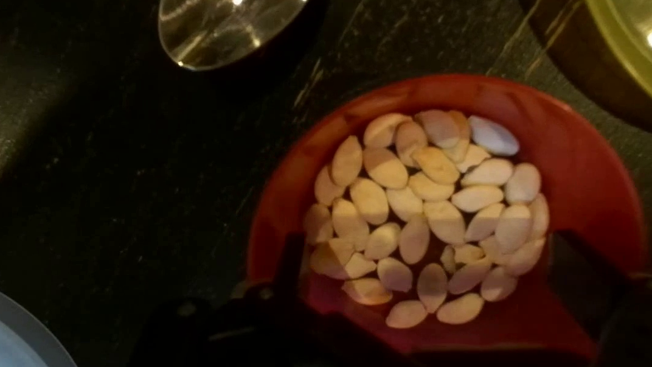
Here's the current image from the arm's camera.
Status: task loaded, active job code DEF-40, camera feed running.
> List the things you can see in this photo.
A red dish of pale seeds, a shiny metal object, a yellowish-green rimmed object, a pale bluish object, dark gripper parts and a dark surface.
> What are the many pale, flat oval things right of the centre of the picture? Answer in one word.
Seeds
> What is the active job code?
DEF-40
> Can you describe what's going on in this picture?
A gripper is over a red dish holding a pile of pale seeds on a dark speckled surface, with parts of other items around the edges.
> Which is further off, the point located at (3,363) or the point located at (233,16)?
The point located at (3,363)
